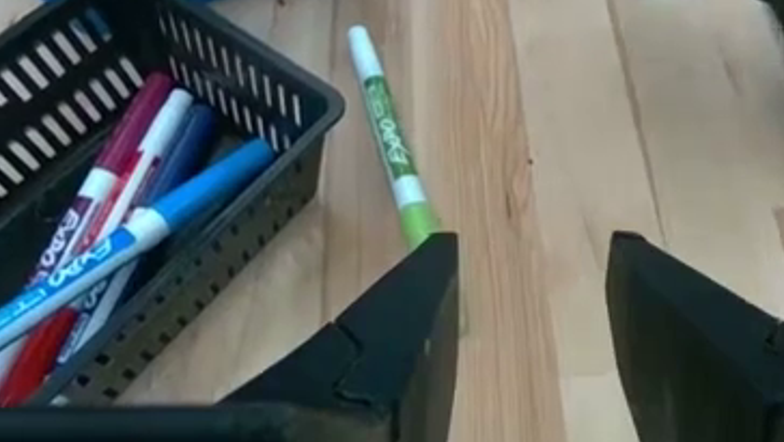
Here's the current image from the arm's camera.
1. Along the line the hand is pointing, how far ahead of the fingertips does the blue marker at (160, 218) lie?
10.8 centimetres along the approach axis.
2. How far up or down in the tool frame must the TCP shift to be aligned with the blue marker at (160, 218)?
The gripper's vertical error to the blue marker at (160, 218), expressed in its own frame, is 4.4 centimetres down.
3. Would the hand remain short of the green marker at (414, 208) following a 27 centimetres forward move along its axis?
no
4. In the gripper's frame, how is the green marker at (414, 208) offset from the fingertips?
It's 3.1 centimetres left, 4.8 centimetres down and 12.6 centimetres forward in the gripper's frame.
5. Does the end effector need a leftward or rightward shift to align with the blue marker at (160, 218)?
left
